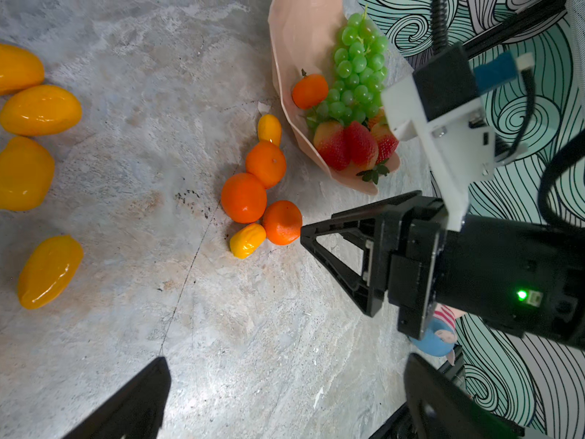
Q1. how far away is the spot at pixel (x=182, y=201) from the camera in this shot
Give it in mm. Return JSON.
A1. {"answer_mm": 206}

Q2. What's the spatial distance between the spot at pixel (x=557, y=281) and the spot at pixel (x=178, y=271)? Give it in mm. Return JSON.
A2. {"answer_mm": 230}

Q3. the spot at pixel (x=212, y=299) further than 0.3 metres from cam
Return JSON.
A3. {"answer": false}

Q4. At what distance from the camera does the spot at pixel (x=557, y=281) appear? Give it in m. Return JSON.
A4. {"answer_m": 0.116}

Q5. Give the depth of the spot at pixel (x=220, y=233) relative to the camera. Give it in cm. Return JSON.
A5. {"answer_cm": 22.6}

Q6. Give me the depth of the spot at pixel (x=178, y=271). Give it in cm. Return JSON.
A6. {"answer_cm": 19.6}

